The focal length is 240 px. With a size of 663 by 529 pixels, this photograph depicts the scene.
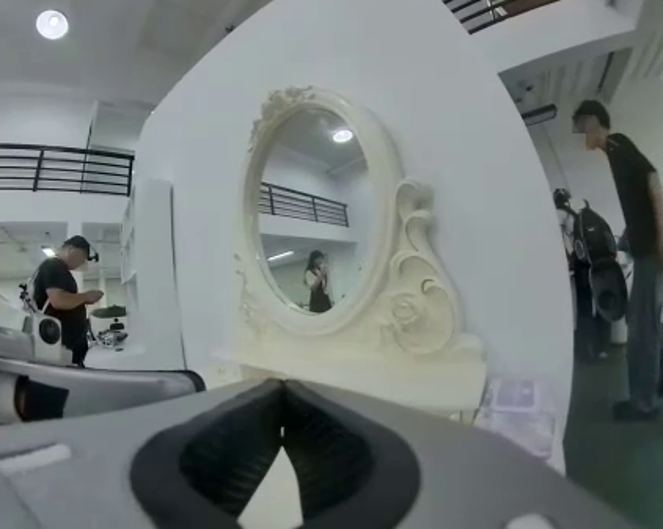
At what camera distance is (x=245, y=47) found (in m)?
0.808

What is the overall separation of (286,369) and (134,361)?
3.992 ft

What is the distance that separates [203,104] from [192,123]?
152mm

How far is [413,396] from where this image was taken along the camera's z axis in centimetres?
29.7

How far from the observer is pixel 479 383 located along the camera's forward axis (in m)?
0.299

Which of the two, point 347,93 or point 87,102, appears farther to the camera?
point 87,102

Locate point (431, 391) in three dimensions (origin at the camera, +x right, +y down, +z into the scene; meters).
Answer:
(0.144, 0.175, 0.307)

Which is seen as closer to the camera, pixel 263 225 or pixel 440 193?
pixel 440 193

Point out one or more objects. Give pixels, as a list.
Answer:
- mirror [315,231]

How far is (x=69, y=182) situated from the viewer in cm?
195.3

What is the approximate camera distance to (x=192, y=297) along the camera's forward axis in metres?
1.113

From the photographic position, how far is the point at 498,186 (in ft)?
1.216

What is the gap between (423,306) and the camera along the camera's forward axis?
41.6 centimetres

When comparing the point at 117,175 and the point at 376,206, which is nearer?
the point at 376,206

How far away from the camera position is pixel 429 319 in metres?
0.411

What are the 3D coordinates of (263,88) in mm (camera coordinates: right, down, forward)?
(-226, -650, 726)

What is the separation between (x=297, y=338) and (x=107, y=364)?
4.067ft

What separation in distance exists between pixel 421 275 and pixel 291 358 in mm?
406
